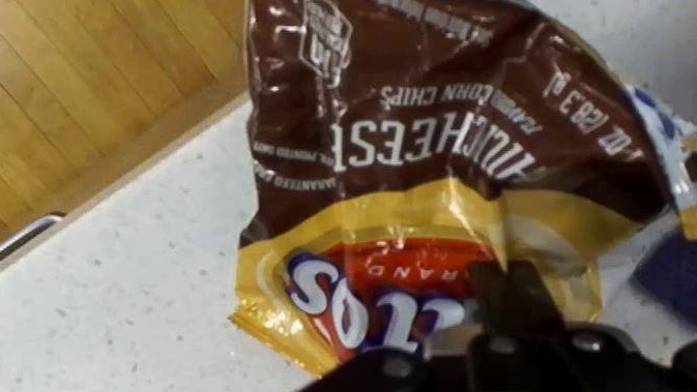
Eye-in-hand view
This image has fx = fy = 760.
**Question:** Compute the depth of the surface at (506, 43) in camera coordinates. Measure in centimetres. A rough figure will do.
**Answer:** 15 centimeters

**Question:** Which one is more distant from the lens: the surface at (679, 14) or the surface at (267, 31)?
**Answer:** the surface at (679, 14)

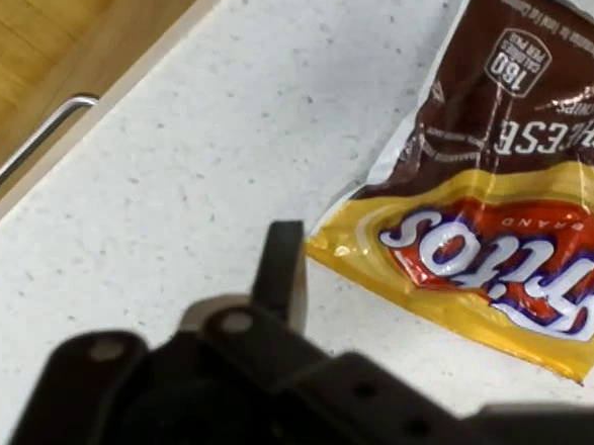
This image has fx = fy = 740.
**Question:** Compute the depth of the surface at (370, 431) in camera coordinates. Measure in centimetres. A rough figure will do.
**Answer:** 9 centimeters

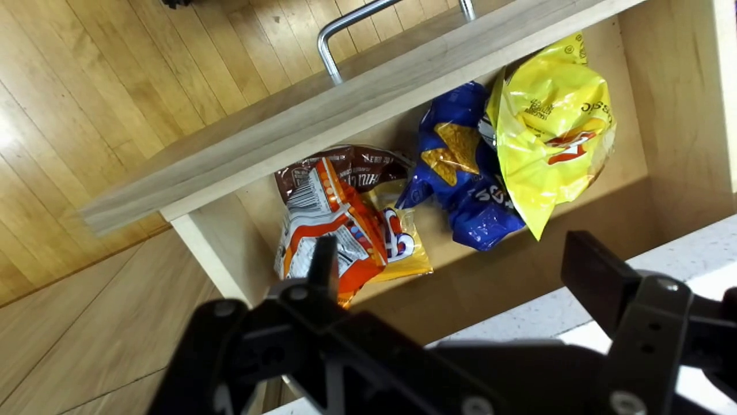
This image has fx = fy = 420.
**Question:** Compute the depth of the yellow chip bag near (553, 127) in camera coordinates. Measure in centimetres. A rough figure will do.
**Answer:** 29 centimeters

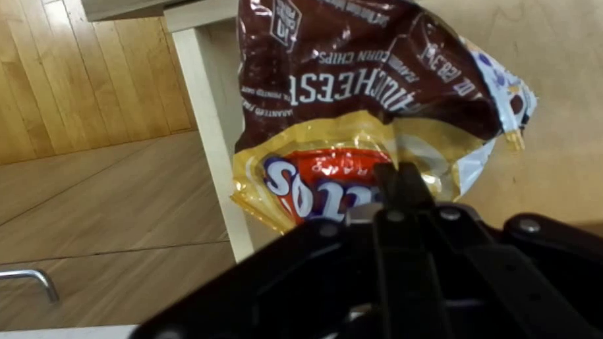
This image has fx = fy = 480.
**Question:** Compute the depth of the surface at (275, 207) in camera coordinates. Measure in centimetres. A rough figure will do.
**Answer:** 17 centimeters

